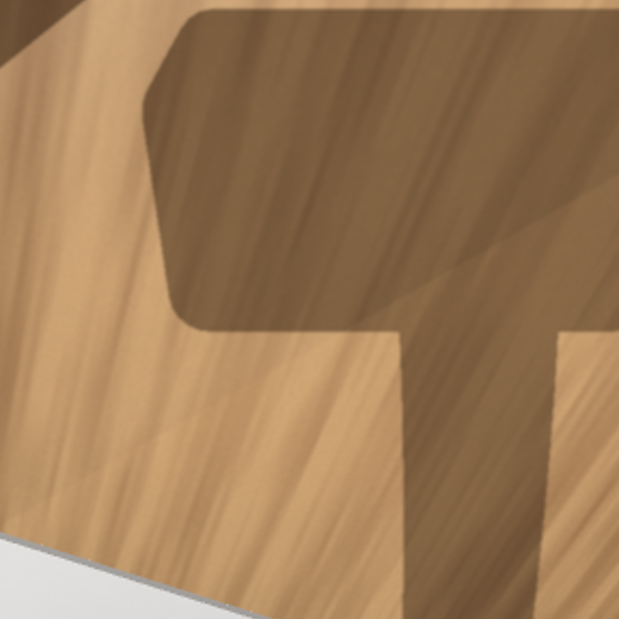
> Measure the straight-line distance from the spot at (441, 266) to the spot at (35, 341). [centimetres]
4.6 centimetres
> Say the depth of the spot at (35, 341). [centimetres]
9.2 centimetres
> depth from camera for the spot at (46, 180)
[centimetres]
8.3 centimetres
